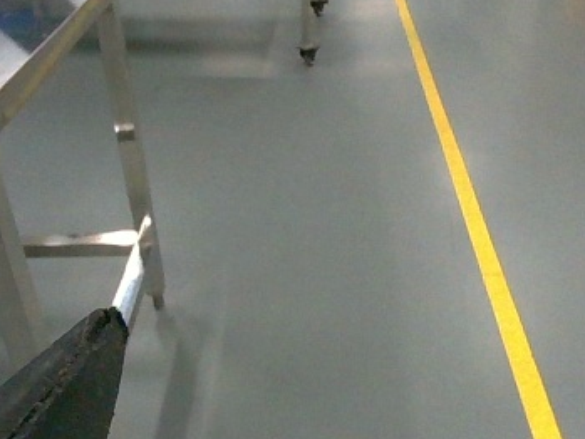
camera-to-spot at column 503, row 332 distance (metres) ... 1.5
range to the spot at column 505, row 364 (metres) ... 1.4
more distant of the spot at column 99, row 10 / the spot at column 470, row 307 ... spot at column 470, row 307
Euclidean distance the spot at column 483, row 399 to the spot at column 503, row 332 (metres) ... 0.2
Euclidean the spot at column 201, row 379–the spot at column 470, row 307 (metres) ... 0.6
